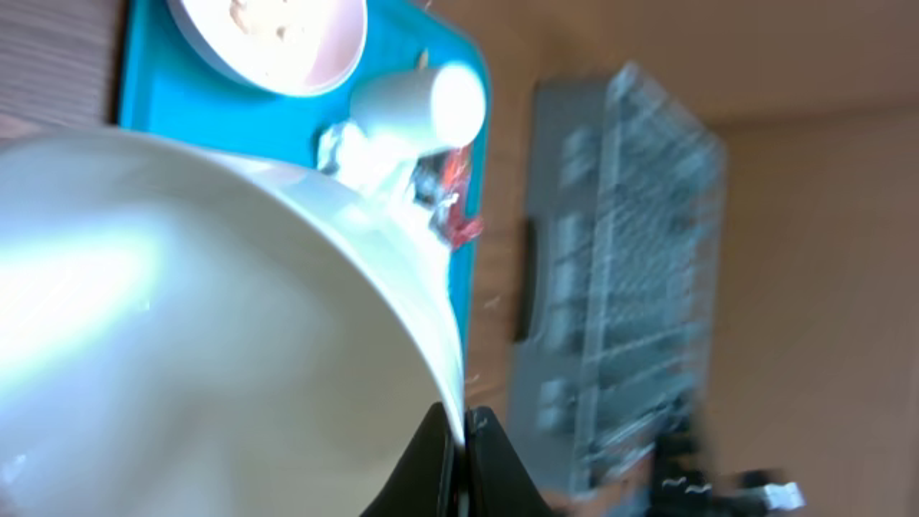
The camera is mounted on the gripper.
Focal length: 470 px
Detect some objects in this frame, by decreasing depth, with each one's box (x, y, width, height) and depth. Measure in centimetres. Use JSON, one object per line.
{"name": "gray dish rack", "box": [507, 65, 217, 432], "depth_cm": 61.8}
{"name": "red plastic wrapper", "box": [441, 146, 43, 104], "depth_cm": 42.1}
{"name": "white cup", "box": [350, 62, 137, 95], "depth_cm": 32.0}
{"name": "blue tray", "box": [119, 0, 372, 348], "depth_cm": 26.4}

